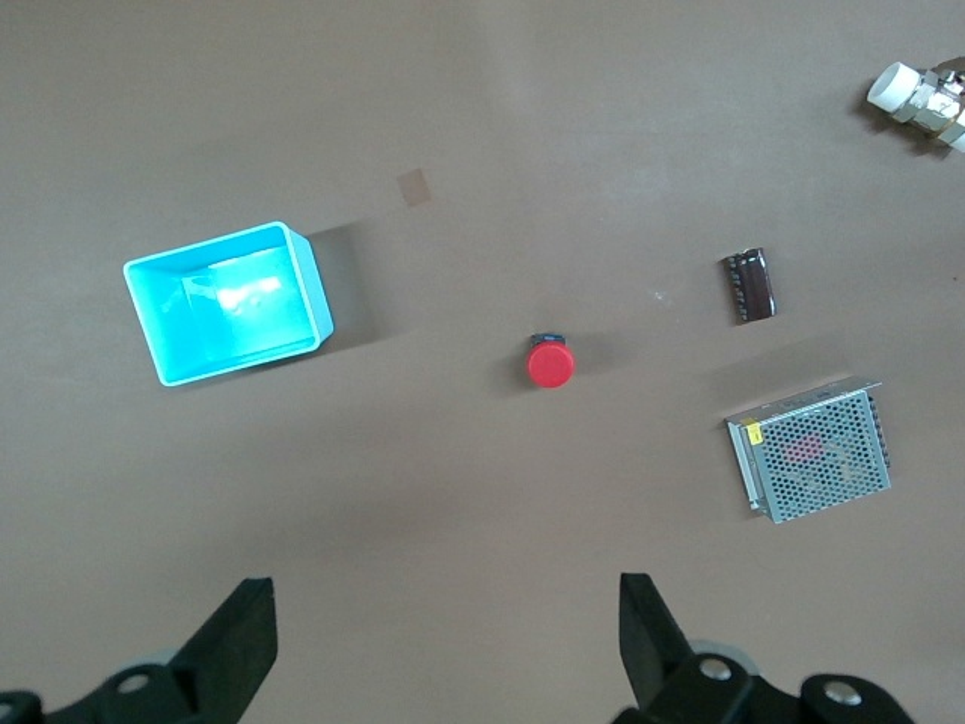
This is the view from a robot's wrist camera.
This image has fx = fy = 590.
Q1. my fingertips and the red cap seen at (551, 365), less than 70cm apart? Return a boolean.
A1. true

